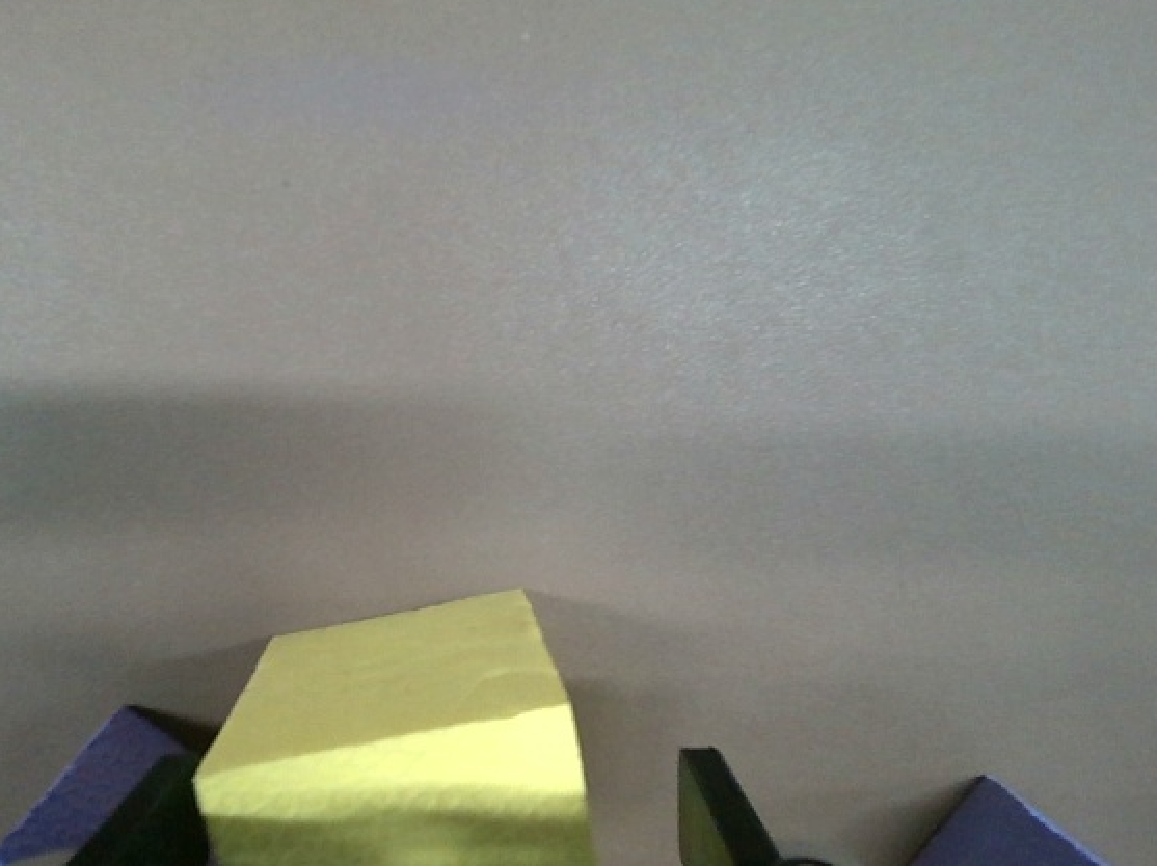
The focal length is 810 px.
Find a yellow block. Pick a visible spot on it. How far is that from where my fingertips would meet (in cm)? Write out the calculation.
Where the fingertips would meet: at (443, 763), depth ≈ 16.4 cm
Yellow block: at (393, 783), depth ≈ 12.7 cm
Forward = object depth − fingertip depth = 12.7 − 16.4 = -3.7 cm
Right of the fingertips ≈ -0.6 cm
Down from the fingertips ≈ -1.0 cm
Straight-line distance = √(forward² + right² + down²) = √((-3.7)² + (-0.6)² + (-1.0)²) = 3.9 cm
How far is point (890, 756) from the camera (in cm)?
20.2
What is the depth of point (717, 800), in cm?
12.8
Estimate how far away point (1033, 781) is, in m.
0.206
